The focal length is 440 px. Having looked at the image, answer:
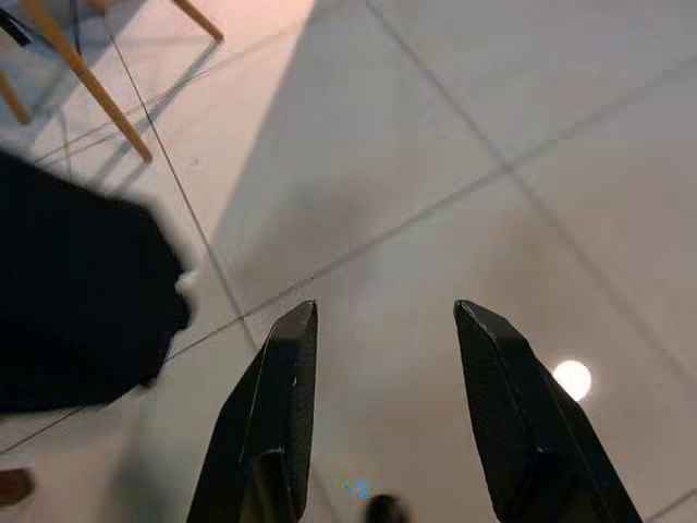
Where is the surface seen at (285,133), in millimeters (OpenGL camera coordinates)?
(-122, 247, -885)

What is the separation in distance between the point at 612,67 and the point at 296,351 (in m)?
1.01

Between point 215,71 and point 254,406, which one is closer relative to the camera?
point 254,406

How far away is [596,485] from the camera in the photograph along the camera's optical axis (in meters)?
0.06

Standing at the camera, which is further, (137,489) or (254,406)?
(137,489)

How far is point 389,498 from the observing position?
63.4cm

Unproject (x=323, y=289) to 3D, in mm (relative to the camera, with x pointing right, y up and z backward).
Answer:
(-40, -58, -777)

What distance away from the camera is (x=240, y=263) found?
808 mm

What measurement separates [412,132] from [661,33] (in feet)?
1.76

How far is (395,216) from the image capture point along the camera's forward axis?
2.647ft

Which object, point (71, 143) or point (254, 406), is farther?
point (71, 143)

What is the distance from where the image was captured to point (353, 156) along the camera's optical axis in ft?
2.79

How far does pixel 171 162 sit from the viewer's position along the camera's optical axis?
35.20 inches

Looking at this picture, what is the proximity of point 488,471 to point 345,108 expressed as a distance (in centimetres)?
87.6

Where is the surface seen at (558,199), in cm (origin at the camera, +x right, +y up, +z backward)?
(38.2, 10.2, -79.0)

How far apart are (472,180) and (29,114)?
96.4 cm

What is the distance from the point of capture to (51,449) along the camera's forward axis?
787 mm

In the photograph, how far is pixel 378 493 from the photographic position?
0.64 meters

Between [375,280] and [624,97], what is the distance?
59.6 cm

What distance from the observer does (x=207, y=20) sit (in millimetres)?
977

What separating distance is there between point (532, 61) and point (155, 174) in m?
0.79
